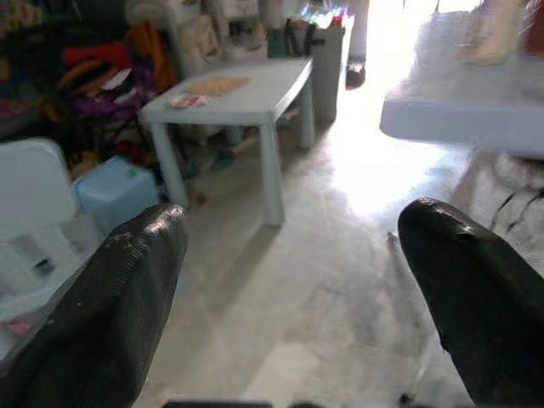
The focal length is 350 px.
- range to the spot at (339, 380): 33.4 in
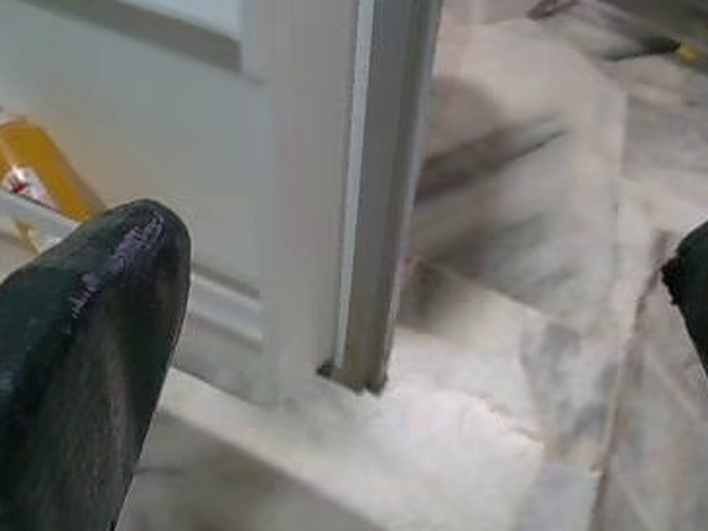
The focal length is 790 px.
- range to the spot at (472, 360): 40.1 in
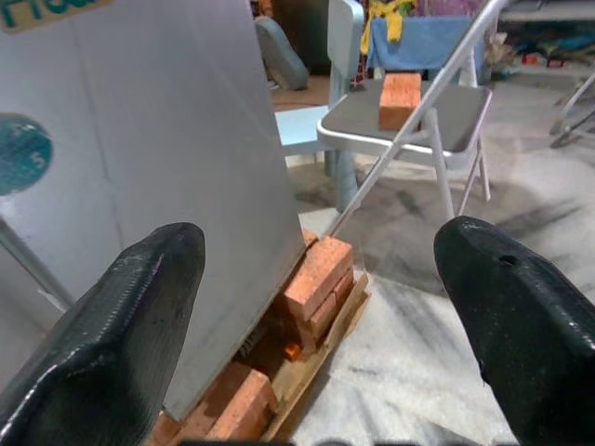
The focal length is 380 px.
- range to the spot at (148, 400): 2.7 in
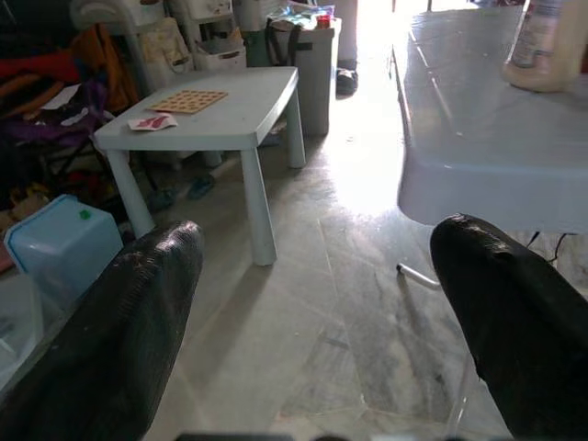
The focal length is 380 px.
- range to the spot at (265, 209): 43.8 in
